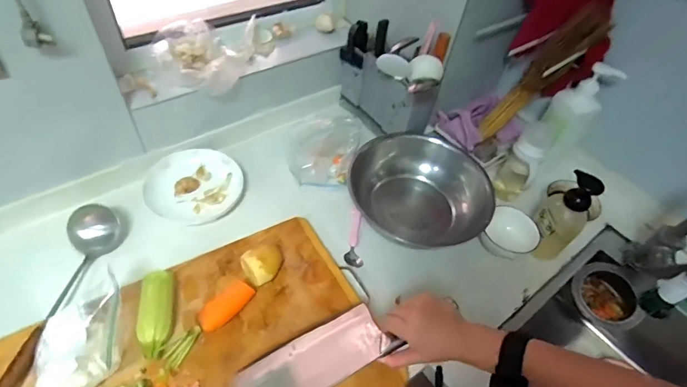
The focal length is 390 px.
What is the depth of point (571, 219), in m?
0.72
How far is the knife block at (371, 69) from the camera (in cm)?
89.0
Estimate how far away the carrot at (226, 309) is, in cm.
63.1
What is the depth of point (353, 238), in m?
0.78
